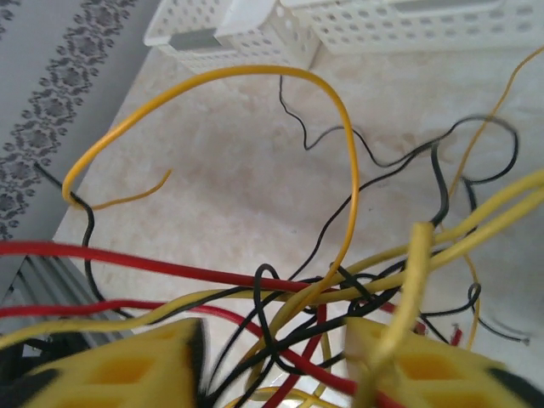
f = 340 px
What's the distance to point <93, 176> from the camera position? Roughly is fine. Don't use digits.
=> Five hundred forty-six millimetres
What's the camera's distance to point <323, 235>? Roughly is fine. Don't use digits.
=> Two hundred seventy-seven millimetres
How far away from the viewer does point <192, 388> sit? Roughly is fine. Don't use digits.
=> Eighty-five millimetres
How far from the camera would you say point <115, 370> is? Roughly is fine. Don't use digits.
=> Seventy-one millimetres
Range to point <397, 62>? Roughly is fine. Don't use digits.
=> Two hundred ninety millimetres
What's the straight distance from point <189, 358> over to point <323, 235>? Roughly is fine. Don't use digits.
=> Two hundred six millimetres
